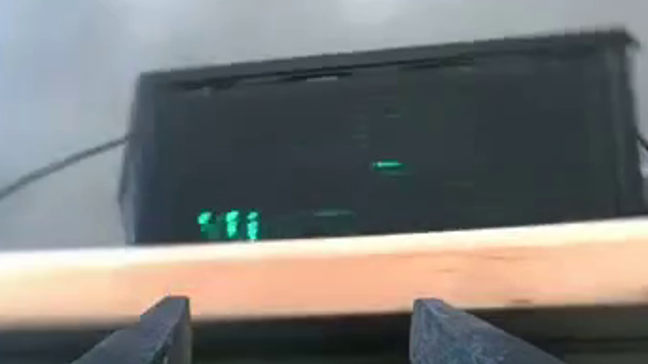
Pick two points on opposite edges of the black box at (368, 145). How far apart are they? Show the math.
Physical size: about 46.0 cm
Endpoints: (122, 168), (635, 121)
Size in pixels = sqrt((635 - 122)^2 + (168 - 121)^2) = 515 px
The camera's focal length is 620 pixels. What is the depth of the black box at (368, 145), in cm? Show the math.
Distance from the camera = focal length * physical size / size in pixels = 620 * 46.0 / 515 = 55.4 cm
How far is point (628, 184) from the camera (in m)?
0.497
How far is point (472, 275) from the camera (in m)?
0.187
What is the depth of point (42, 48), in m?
1.207
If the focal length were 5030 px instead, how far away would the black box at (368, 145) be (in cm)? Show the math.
Distance from the camera = focal length * physical size / size in pixels = 5030 * 46.0 / 515 = 449.3 cm
